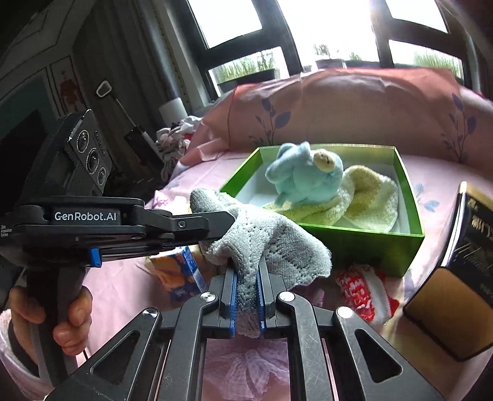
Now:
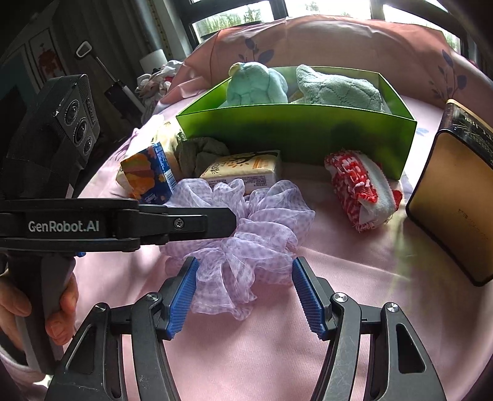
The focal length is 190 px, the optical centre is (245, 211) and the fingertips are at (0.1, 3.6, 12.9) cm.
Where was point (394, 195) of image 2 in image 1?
[391, 306]
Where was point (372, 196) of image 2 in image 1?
[370, 315]
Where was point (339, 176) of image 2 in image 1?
[346, 295]
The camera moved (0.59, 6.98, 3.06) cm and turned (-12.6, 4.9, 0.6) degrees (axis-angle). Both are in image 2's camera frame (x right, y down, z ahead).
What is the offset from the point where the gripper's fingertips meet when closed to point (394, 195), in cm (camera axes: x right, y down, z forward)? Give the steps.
Match in image 1: (391, 306)
Lens distortion: too large to triangulate
Estimated depth ≈ 11.7 cm
Right of the camera ≈ 12.0 cm
Down from the camera ≈ -1.3 cm
From the fingertips = (right, down, depth) − fingertips = (12.0, -1.3, 11.7) − (0.1, 3.6, 12.9) = (11.9, -4.9, -1.2) cm
Between the fingers? no
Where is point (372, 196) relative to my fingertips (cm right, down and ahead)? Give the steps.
Match in image 1: (370, 315)
Lens distortion: too large to triangulate
Estimated depth ≈ 11.3 cm
Right of the camera ≈ 9.1 cm
Down from the camera ≈ -1.1 cm
From the fingertips = (right, down, depth) − fingertips = (9.1, -1.1, 11.3) − (0.1, 3.6, 12.9) = (9.0, -4.7, -1.6) cm
Between the fingers? no
